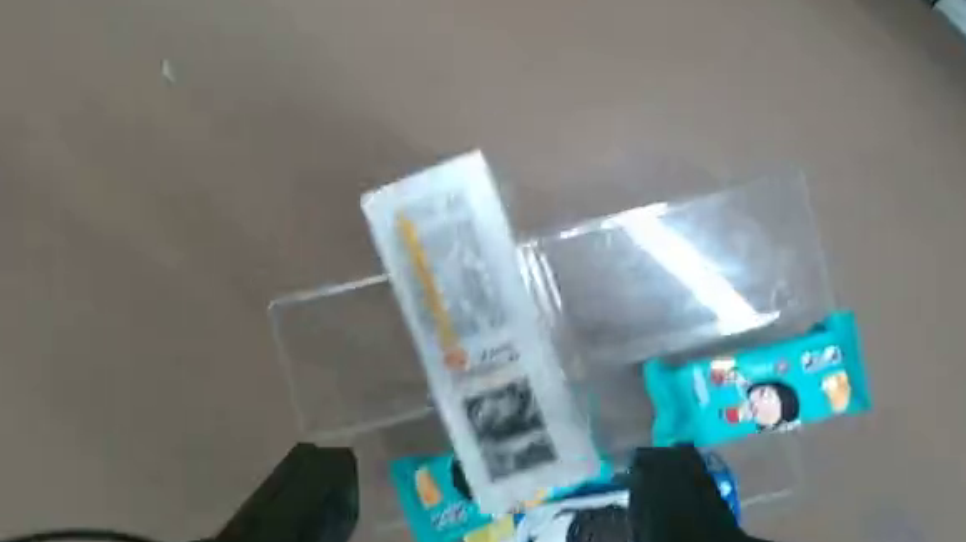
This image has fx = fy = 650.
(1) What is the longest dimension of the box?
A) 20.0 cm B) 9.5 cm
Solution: B
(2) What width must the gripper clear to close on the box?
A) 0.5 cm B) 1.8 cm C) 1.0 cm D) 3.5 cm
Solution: D
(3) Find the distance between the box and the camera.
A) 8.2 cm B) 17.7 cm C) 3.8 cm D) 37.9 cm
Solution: B
